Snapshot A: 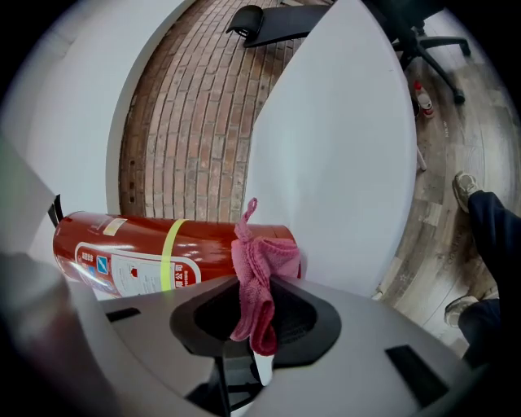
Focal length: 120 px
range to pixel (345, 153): 8.4 centimetres.
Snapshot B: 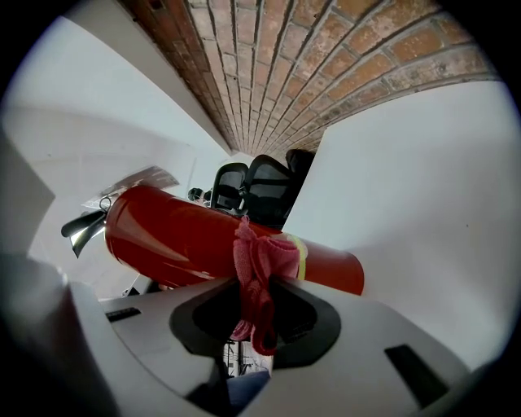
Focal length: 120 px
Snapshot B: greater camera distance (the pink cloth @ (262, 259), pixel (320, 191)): Pixel (320, 191).
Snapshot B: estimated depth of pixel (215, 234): 13.0 centimetres.
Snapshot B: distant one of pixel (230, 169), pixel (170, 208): Pixel (230, 169).
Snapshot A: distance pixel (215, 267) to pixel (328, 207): 12.3 centimetres.
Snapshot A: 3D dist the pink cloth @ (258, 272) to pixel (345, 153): 12.5 centimetres.
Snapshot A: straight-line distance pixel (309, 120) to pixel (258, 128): 38.4 centimetres.
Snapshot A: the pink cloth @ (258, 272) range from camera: 9.9 centimetres.
